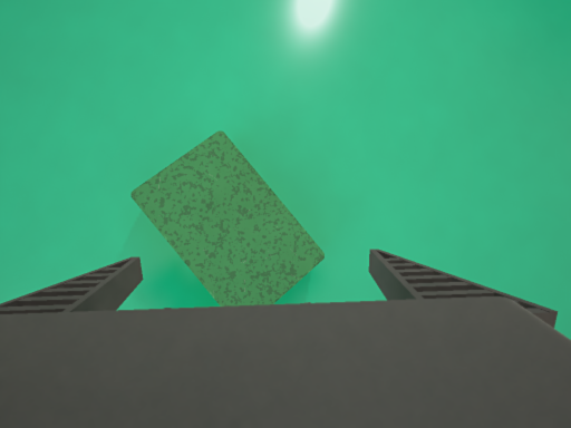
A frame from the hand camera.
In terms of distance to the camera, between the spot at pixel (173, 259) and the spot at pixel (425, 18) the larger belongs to the spot at pixel (425, 18).
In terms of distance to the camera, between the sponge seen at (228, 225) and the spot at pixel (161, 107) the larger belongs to the spot at pixel (161, 107).
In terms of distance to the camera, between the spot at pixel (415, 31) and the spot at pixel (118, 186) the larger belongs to the spot at pixel (415, 31).
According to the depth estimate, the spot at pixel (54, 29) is 19.7 cm from the camera.
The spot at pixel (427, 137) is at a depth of 22.8 cm.
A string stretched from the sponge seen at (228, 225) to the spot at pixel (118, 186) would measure 7.8 cm.
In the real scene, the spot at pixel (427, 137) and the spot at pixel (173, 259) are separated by 19.9 cm, point to point.
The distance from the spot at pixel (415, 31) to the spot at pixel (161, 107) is 20.3 cm.
